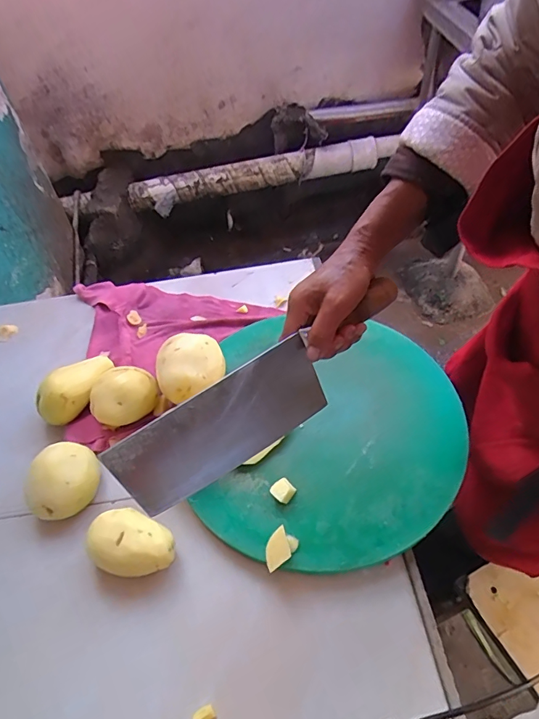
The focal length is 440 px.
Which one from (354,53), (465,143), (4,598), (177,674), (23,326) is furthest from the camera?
(354,53)

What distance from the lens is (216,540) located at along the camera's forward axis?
0.553 meters

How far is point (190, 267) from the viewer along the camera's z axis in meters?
1.984

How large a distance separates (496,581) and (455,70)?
2.439 feet

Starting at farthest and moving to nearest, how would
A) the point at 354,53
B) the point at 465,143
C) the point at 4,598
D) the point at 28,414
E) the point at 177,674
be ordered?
the point at 354,53, the point at 28,414, the point at 4,598, the point at 177,674, the point at 465,143

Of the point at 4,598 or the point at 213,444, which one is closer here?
the point at 213,444

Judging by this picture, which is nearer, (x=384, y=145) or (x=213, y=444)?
(x=213, y=444)

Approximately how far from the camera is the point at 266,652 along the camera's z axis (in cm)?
49.0

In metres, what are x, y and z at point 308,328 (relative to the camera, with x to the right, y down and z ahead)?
(0.039, -0.030, 0.449)

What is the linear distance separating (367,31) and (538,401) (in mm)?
1457

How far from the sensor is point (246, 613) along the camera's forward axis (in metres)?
0.510

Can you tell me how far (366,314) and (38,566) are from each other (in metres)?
0.521

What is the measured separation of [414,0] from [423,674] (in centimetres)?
176.5

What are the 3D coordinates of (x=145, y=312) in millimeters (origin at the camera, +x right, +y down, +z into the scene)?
(-231, -85, 827)

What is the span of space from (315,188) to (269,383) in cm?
173.4

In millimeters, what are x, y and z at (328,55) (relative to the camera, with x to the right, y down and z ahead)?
(197, -1018, 1581)

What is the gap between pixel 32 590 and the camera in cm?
54.1

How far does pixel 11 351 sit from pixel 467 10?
59.22 inches

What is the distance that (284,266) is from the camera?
879 mm

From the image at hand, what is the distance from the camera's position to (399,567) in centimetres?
53.1

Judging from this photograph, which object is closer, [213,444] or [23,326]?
[213,444]

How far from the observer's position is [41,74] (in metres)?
1.513

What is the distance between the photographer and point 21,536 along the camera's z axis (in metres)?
0.585
